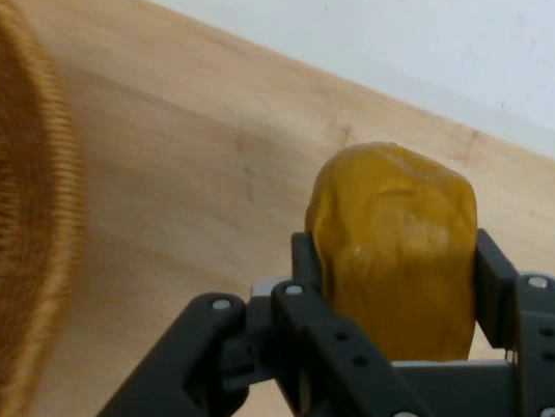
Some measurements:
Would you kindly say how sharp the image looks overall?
Slightly soft and blurry.
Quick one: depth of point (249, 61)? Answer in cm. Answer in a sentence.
The distance from the camera to point (249, 61) is 32.2 centimetres.
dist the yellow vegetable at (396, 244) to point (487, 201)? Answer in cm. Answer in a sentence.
The vector from the yellow vegetable at (396, 244) to point (487, 201) has a length of 17.6 centimetres.
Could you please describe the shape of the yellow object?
It is a lumpy, blocky shape with rounded corners.
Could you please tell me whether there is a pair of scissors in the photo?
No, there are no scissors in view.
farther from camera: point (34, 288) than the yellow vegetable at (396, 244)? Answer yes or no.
Yes
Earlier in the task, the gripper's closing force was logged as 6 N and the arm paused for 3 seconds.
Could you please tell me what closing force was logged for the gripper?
6 N
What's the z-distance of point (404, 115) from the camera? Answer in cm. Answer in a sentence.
Looking through the camera, point (404, 115) is about 32.6 centimetres away.
